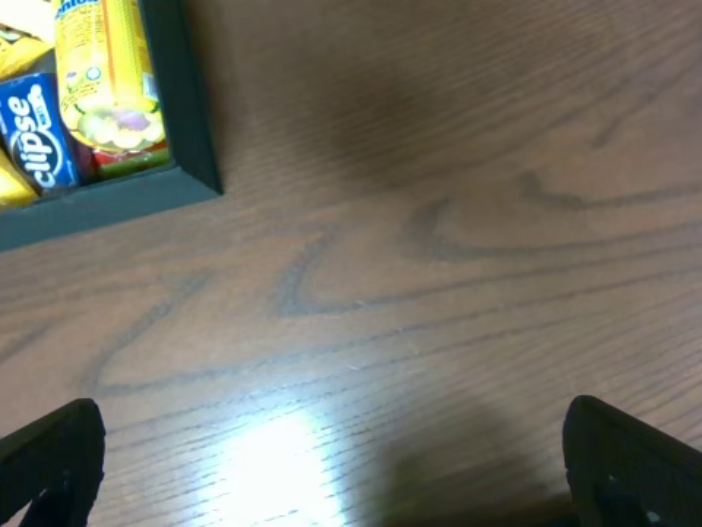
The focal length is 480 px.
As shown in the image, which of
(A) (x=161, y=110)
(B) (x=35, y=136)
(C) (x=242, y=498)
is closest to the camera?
(A) (x=161, y=110)

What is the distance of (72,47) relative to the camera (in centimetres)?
23.0

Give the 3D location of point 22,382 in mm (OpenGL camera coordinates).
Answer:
(-217, -79, -301)

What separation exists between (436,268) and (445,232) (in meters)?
0.024

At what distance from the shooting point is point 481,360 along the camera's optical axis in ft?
0.990

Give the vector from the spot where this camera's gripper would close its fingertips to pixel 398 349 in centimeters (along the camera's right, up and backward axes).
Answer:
(3.5, -2.0, -20.7)

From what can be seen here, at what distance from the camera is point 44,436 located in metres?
0.077

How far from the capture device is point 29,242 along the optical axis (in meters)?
0.296

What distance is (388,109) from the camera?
0.310 metres

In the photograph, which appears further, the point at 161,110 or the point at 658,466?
the point at 161,110

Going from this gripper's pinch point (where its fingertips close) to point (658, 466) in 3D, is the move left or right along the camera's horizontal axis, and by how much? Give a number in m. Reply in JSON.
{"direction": "right", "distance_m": 0.049}

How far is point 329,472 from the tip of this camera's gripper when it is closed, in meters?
0.226

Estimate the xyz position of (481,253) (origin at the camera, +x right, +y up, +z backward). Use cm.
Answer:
(8.2, 0.6, -30.5)

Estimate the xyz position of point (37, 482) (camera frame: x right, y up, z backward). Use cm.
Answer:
(-5.2, -3.6, -7.5)

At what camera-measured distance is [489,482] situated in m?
0.298

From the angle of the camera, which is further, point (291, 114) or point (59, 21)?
point (291, 114)

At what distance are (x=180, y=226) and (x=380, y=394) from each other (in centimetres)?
16.9

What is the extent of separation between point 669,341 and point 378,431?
0.620 feet

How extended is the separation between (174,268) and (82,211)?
6.7cm

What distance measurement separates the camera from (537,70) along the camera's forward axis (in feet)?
1.019

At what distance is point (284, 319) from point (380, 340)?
0.063 metres

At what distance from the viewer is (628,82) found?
1.018 ft

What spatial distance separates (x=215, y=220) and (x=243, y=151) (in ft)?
0.160

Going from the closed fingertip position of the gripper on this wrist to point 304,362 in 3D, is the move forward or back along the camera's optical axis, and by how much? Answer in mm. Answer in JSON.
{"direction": "forward", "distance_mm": 207}

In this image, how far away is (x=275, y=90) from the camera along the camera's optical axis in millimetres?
311

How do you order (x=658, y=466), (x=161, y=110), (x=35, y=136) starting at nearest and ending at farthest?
(x=658, y=466) → (x=161, y=110) → (x=35, y=136)

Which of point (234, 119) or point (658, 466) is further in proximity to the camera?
point (234, 119)
